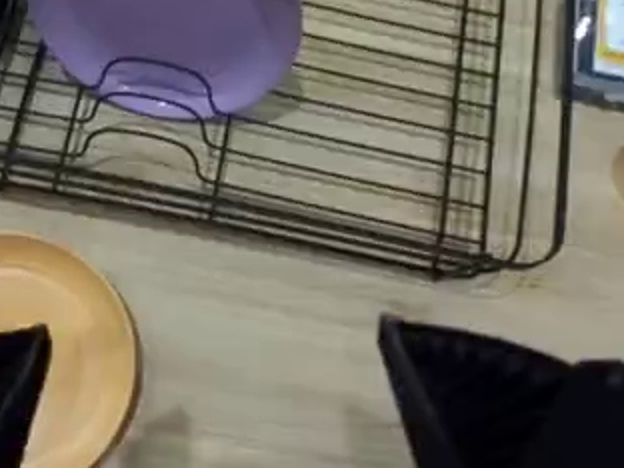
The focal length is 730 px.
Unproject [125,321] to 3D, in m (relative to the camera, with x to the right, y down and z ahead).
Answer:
(-0.121, 0.057, 0.463)

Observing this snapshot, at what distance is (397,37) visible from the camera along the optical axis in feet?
1.968

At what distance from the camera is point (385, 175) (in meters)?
0.557

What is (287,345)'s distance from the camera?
0.500 m

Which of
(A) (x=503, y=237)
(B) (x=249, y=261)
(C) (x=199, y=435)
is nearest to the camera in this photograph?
(C) (x=199, y=435)

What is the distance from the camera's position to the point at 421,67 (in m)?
0.595

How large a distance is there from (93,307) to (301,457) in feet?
0.559

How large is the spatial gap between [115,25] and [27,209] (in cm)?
14.0

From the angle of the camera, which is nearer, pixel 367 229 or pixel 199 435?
pixel 199 435

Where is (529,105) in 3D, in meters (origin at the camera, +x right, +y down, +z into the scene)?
(0.165, -0.099, 0.603)

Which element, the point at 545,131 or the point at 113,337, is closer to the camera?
the point at 113,337

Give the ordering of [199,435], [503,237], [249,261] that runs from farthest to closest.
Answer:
[503,237]
[249,261]
[199,435]

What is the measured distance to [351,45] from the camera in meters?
0.588

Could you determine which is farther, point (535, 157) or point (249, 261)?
point (535, 157)

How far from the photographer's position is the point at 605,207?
0.586 meters

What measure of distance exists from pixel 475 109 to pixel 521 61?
0.202 feet

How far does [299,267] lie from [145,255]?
10.9 cm

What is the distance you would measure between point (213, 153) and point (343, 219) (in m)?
0.106

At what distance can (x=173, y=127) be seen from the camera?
53.5 centimetres

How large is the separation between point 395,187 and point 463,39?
14.4cm

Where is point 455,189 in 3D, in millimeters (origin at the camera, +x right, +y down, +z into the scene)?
(103, -33, 565)

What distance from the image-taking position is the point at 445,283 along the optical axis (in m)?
0.539

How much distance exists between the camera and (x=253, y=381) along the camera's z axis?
19.17 inches
